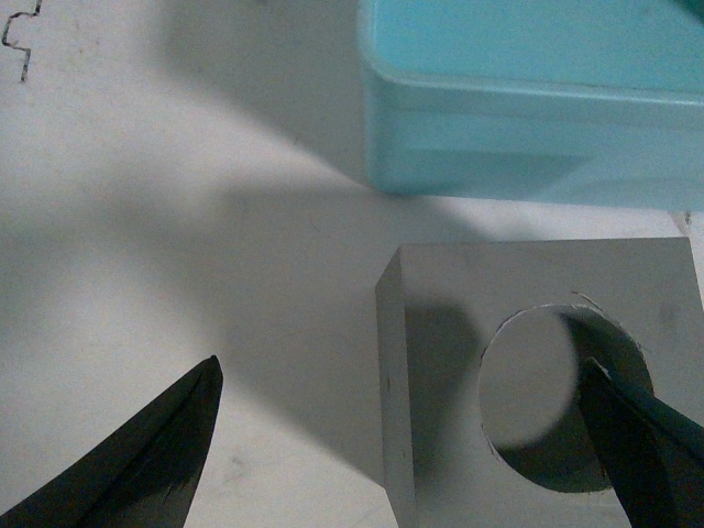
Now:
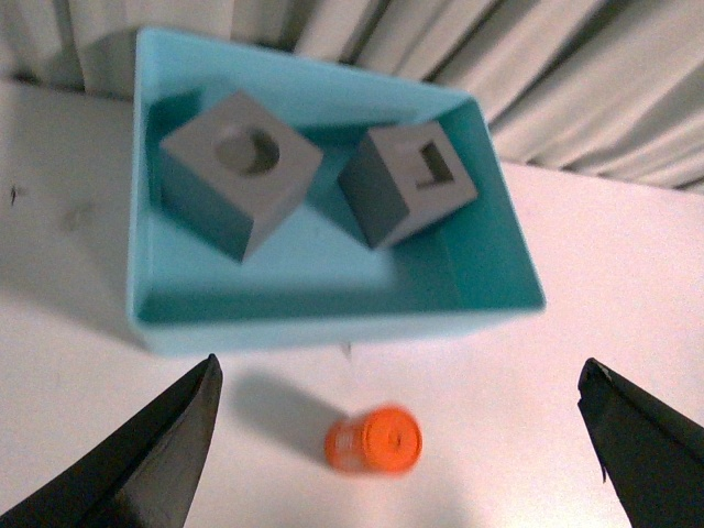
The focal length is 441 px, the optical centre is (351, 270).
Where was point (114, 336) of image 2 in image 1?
[313, 152]
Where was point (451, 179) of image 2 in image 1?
out of view
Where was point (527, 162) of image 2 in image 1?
out of view
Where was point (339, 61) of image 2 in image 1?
out of view
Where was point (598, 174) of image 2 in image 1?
out of view
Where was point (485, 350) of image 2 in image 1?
out of view
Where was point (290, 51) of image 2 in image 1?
out of view
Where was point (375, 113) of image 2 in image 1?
out of view
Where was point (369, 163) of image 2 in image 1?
out of view
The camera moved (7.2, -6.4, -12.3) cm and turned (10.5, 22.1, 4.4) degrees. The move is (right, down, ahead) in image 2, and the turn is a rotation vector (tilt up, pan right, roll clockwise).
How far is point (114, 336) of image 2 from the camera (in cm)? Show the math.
In image 1: (313, 152)
Lens distortion: small
With the camera's turn undone = (313, 152) rotated by (-10.5, -22.1, -4.4) degrees = (123, 238)
Disparity in y = 238 − 336 = -98 px
Pixels from centre = 238 − 270 = -32 px
Depth = (focal length × move down − pixels from centre × move ahead) / disparity = (441 × (-6.4) − (-32) × (-12.3)) / (-98) = (-2822.4 − 393.6) / (-98) = -3216 / (-98) = 32.8 cm
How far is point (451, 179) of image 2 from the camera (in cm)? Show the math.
In image 1: out of view, so can't triangulate
Depth ≈ 40.2 cm
